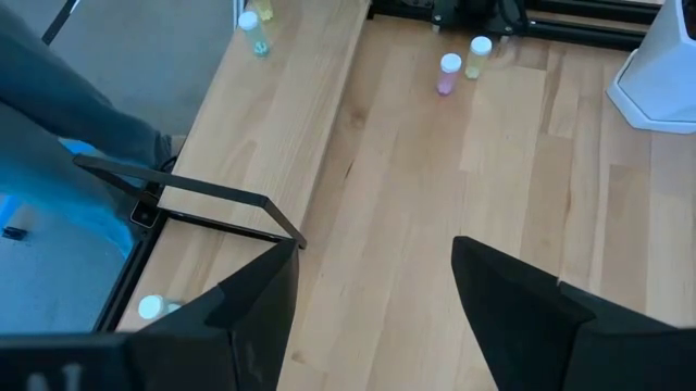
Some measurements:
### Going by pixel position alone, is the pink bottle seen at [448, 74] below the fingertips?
no

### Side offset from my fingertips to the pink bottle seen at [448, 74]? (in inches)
5.1 in right

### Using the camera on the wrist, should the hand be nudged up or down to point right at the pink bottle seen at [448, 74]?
up

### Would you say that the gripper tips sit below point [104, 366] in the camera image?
no

